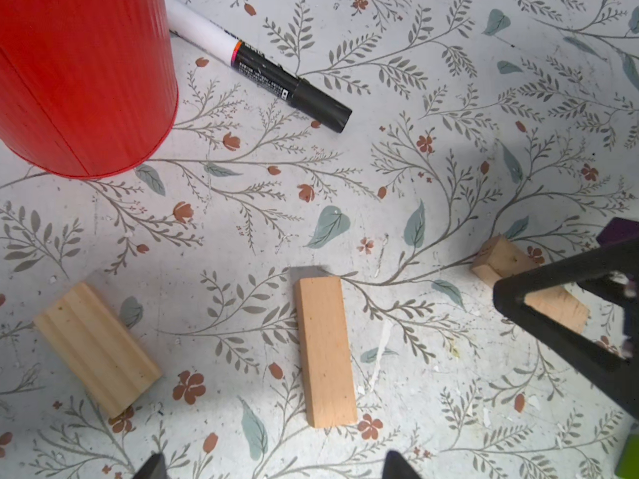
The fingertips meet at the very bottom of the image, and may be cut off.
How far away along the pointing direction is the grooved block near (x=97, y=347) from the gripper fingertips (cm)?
7.3 cm

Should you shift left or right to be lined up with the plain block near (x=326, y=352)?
Right

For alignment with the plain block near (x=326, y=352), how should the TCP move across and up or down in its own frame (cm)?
Right: 3.0 cm, then down: 2.7 cm

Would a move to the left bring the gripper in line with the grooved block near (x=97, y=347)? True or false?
True

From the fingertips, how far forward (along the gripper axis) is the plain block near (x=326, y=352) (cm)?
8.6 cm

